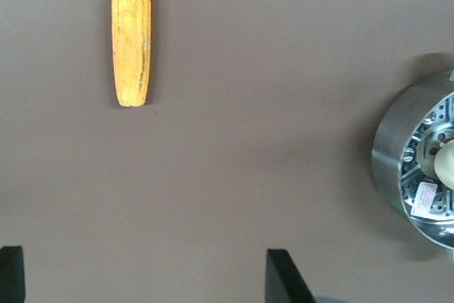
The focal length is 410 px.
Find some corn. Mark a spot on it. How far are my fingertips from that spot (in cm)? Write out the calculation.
Where the fingertips would meet: at (148, 258), depth ≈ 16.4 cm
Corn: at (132, 5), depth ≈ 50.6 cm
Ahead = object depth - fingertip depth = 50.6 - 16.4 = 34.2 cm
Right of the fingertips ≈ -4.3 cm
Down from the fingertips ≈ -18.7 cm
Distance = sqrt(ahead^2 + right^2 + down^2) = sqrt(34.2^2 + (-4.3)^2 + (-18.7)^2) = 39.2 cm
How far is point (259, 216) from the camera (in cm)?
61.8
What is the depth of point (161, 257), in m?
0.63
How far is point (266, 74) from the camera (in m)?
0.57
